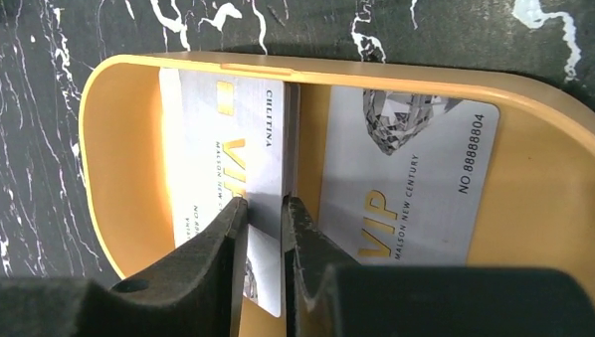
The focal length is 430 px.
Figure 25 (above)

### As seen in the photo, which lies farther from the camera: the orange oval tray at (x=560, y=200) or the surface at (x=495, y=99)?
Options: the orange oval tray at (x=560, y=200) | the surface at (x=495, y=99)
the orange oval tray at (x=560, y=200)

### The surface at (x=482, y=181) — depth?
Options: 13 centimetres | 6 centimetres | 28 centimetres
13 centimetres

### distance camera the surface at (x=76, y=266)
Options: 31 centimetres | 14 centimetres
31 centimetres

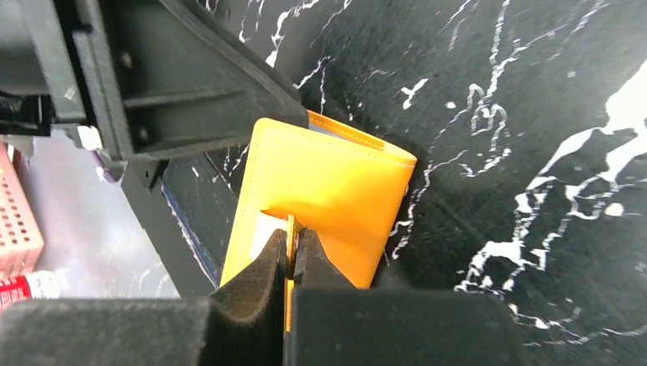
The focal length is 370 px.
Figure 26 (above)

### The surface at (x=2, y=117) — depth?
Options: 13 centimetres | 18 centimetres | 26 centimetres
26 centimetres

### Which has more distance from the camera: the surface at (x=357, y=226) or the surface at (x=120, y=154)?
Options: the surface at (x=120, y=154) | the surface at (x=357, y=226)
the surface at (x=357, y=226)

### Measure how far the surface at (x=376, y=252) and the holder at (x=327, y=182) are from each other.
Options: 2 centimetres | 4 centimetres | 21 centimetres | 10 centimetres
4 centimetres

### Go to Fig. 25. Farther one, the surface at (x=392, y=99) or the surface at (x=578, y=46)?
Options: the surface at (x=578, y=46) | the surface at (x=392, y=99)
the surface at (x=392, y=99)

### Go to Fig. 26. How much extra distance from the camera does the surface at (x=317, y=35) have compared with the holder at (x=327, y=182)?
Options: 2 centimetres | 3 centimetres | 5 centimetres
5 centimetres

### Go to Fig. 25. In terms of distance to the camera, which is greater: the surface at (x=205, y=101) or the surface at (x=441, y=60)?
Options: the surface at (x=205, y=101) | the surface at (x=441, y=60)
the surface at (x=205, y=101)

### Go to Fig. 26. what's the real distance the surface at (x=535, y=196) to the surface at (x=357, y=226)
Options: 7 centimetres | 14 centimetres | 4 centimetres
7 centimetres

